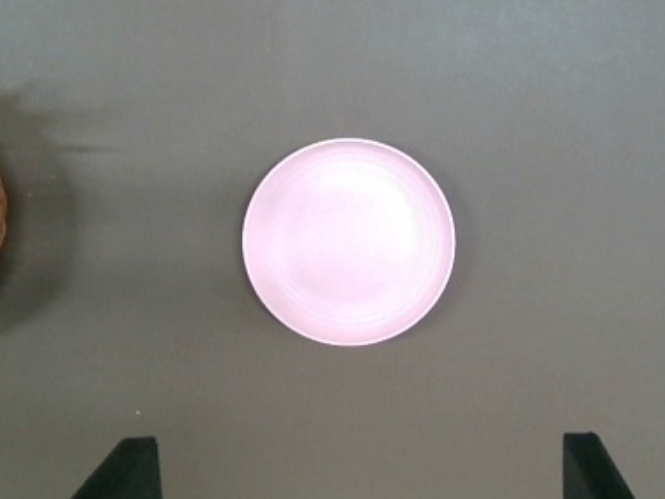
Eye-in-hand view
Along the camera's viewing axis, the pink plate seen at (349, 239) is 0.65 metres out.
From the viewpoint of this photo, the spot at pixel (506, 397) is 0.68 metres away.
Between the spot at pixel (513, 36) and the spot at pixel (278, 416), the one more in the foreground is the spot at pixel (513, 36).
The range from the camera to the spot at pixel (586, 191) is 0.63 metres.
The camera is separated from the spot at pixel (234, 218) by 0.66 metres.
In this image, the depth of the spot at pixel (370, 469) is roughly 0.71 metres.
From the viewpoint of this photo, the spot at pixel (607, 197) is 0.63 metres away.
